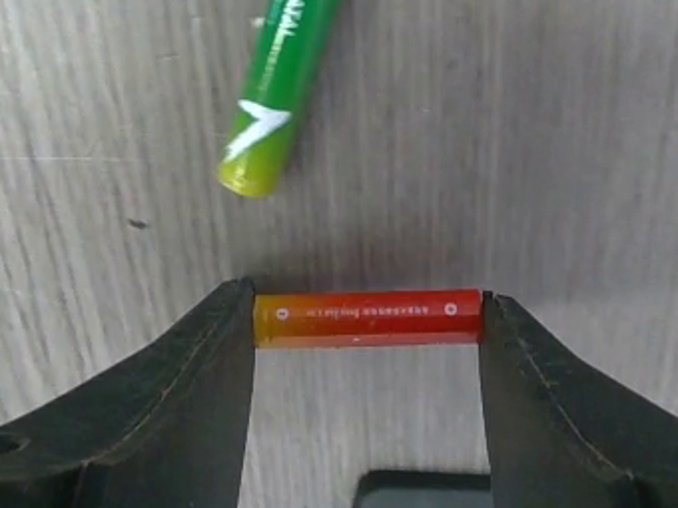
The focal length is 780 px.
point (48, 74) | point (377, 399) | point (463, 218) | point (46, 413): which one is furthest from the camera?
point (377, 399)

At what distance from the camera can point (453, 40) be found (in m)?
0.129

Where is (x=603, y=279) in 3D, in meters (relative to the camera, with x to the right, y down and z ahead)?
(0.054, 0.005, 0.158)

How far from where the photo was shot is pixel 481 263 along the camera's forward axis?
153mm

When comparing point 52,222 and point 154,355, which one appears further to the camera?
point 52,222

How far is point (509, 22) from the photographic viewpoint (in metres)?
0.128

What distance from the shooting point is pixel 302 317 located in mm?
144

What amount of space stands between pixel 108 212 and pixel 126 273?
1.3cm

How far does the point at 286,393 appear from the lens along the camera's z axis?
0.166 metres

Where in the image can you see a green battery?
(284,60)

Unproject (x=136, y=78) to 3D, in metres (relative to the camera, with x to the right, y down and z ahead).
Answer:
(-0.033, -0.029, 0.128)

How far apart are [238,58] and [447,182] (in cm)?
4.4

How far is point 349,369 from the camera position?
0.164 metres

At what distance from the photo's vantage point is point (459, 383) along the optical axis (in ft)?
0.554

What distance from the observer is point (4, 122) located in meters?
0.131

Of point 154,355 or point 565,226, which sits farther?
point 565,226

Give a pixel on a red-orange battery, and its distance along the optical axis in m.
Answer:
(369, 315), 0.144 m

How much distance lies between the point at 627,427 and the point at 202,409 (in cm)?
5.3
